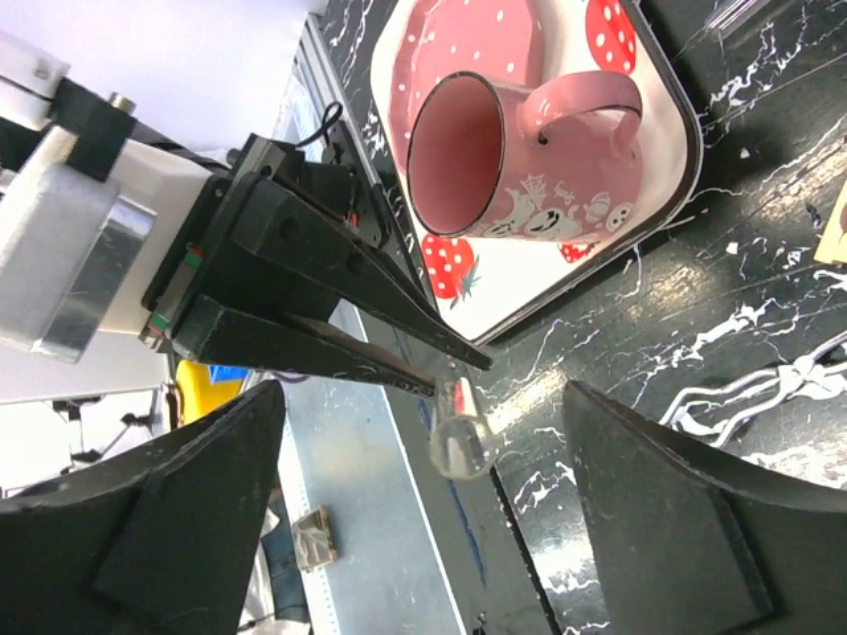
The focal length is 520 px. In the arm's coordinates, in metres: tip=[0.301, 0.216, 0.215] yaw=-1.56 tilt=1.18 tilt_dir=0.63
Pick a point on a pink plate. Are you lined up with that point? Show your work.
Pink plate: at (490, 39)
Spot straight below the gripper: (750, 353)
Offset right in the picture ≈ -0.182 m
Offset up in the picture ≈ 0.238 m
Picture right, in the arm's axes = (cos(yaw), sin(yaw)) = (cos(-1.56), sin(-1.56)) = (0.011, -1.000)
Picture up, in the arm's axes = (-sin(yaw), cos(yaw)) = (1.000, 0.011)
Move = offset right · picture right + offset up · picture up = -0.182 · (0.011, -1.000) + 0.238 · (1.000, 0.011) = (0.236, 0.185) m
New position = tip + move = (0.301, 0.216) + (0.236, 0.185) = (0.537, 0.401) m
Distance to move = √(0.236² + 0.185²) = 0.300 m
Lined up (within 0.02 m)? 0.300 ≥ 0.02, so no
